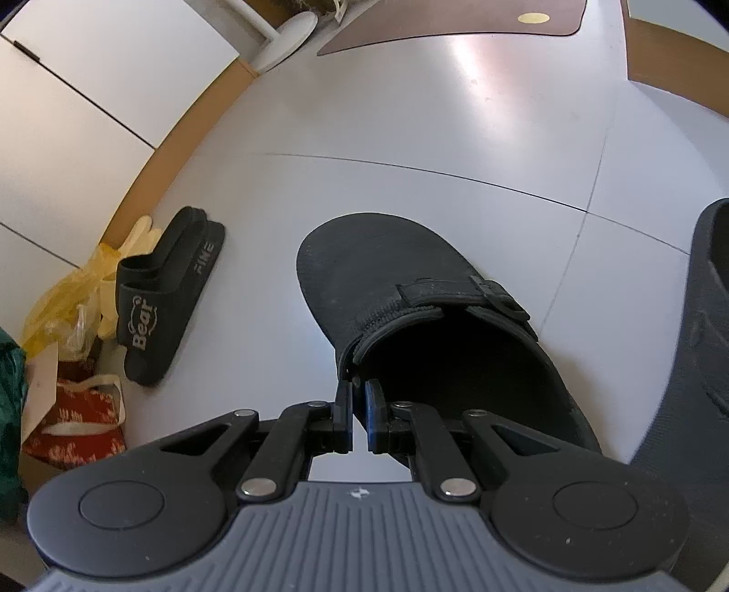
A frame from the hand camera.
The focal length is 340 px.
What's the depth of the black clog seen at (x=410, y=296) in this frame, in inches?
5.4 in.
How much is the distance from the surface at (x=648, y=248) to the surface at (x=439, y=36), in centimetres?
49.1 cm.
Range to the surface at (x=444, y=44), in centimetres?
41.1 cm.
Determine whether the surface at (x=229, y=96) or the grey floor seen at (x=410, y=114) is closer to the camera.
The grey floor seen at (x=410, y=114).
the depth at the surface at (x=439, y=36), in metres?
0.429 m.
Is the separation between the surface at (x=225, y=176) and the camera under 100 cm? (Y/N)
Y.
